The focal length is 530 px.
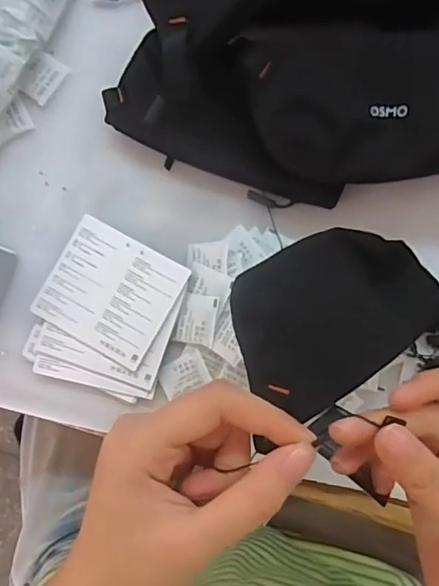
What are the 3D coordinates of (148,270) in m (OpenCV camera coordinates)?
(-0.056, -0.017, 0.421)

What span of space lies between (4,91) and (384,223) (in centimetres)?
32.7

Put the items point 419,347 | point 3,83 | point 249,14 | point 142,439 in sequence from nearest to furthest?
1. point 142,439
2. point 249,14
3. point 419,347
4. point 3,83

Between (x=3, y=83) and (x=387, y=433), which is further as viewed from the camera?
(x=3, y=83)

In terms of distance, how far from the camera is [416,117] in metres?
0.38

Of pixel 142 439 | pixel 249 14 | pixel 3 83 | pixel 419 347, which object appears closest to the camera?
pixel 142 439

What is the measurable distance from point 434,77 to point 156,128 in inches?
7.88

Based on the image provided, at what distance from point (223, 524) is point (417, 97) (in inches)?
12.34

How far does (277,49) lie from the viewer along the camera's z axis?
0.37m

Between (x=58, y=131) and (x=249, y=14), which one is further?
(x=58, y=131)

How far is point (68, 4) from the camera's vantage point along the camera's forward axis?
1.565ft

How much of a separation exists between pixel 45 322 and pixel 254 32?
10.26 inches

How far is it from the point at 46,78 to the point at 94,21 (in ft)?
0.22

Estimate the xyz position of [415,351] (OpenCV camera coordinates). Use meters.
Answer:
(0.146, 0.044, 0.401)

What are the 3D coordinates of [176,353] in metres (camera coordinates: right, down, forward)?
(-0.034, 0.048, 0.416)

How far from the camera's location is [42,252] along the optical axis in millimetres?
451

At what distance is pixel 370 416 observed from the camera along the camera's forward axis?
0.714 feet

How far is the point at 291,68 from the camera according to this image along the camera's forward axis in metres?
0.37

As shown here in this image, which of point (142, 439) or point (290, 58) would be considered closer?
point (142, 439)

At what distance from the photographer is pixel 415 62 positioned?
37.6 cm

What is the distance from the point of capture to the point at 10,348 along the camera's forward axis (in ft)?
1.44

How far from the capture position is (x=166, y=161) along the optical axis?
1.457 feet

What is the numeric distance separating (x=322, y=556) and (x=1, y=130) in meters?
0.45
